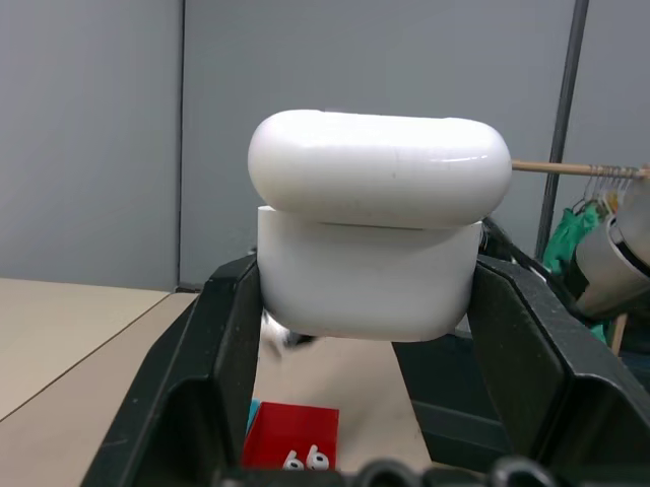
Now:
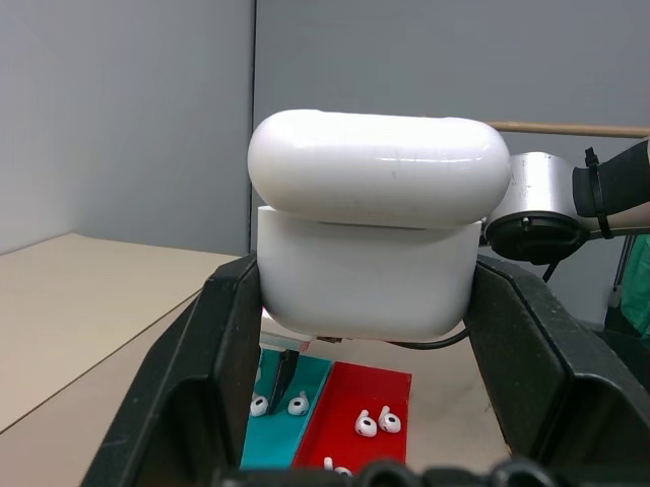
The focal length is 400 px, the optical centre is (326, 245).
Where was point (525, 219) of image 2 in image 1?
hidden
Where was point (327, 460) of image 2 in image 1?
out of view
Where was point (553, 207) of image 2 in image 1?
hidden
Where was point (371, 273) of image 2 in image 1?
moved
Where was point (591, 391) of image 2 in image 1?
on the gripper
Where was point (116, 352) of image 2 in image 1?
[15, 412]
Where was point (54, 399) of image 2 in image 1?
out of view
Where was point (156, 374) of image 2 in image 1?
on the gripper
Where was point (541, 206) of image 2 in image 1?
hidden
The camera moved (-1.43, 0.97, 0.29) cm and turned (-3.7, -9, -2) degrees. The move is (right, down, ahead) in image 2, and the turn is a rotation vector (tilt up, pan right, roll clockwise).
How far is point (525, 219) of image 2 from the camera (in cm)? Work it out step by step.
In image 1: hidden, so can't triangulate
Estimated depth ≈ 30.2 cm
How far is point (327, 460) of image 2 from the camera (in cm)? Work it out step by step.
In image 1: out of view, so can't triangulate
Estimated depth ≈ 29.2 cm
